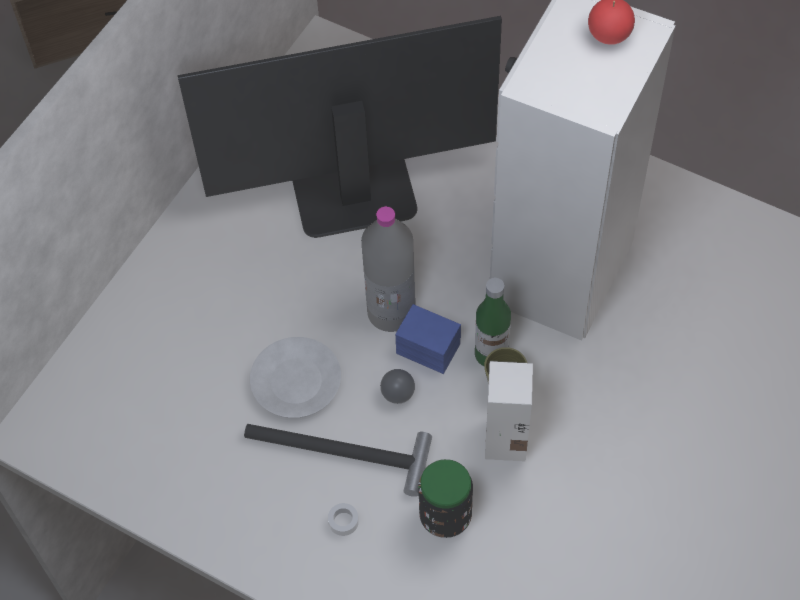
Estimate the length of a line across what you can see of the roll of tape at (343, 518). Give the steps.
Real span: about 5.4 cm
Edges: (343, 503), (343, 535)
Apparent span = 535 - 503 = 32 px
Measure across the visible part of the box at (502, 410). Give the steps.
Real span: about 6.9 cm
Edges: (487, 410), (530, 412)
Apparent span = sqrt((530 - 487)^2 + (412 - 410)^2) = 43 px
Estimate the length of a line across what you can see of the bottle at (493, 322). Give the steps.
Real span: about 5.8 cm
Edges: (476, 322), (510, 322)
Apparent span = 510 - 476 = 34 px
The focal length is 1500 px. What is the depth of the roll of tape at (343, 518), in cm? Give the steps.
Distance from the camera = focal length * real span / apparent span = 1500 * 5.4 / 32 = 253.1 cm
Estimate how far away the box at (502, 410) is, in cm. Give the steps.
Distance from the camera = focal length * real span / apparent span = 1500 * 6.9 / 43 = 240.7 cm
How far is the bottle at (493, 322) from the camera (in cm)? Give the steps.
Distance from the camera = focal length * real span / apparent span = 1500 * 5.8 / 34 = 255.9 cm
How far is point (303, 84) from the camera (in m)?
2.550
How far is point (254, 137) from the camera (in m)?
2.642
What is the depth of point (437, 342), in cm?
260.3
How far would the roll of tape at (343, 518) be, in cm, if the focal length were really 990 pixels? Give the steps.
Distance from the camera = focal length * real span / apparent span = 990 * 5.4 / 32 = 167.1 cm
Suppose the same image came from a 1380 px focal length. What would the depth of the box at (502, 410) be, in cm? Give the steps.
Distance from the camera = focal length * real span / apparent span = 1380 * 6.9 / 43 = 221.4 cm
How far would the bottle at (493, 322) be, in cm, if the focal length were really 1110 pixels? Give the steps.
Distance from the camera = focal length * real span / apparent span = 1110 * 5.8 / 34 = 189.4 cm
